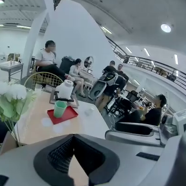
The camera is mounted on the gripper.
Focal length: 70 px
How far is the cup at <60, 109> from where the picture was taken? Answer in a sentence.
The cup at <60, 109> is at a depth of 13 in.

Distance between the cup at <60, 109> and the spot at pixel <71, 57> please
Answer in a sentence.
The Euclidean distance from the cup at <60, 109> to the spot at pixel <71, 57> measures 111 in.

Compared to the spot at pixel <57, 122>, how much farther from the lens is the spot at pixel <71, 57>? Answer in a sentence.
The extra depth of the spot at pixel <71, 57> over the spot at pixel <57, 122> is 89 in.

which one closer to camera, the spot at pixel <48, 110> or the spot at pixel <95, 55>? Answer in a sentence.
Checking the spot at pixel <48, 110> against the spot at pixel <95, 55>, the one with less depth is the spot at pixel <48, 110>.

